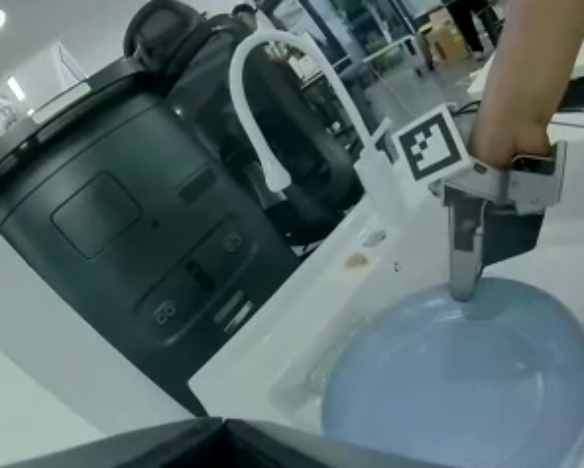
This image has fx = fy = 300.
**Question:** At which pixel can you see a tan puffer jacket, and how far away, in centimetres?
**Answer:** There isn't a tan puffer jacket in this view.

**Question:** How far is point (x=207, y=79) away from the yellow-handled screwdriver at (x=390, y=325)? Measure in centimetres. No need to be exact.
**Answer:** I can't answer that: there isn't a yellow-handled screwdriver in the photo.

**Question:** Give me the depth of the black machine at (x=144, y=236). Measure in centimetres. No need to be exact.
**Answer:** Along the camera's viewing axis, the black machine at (x=144, y=236) is 56 centimetres out.

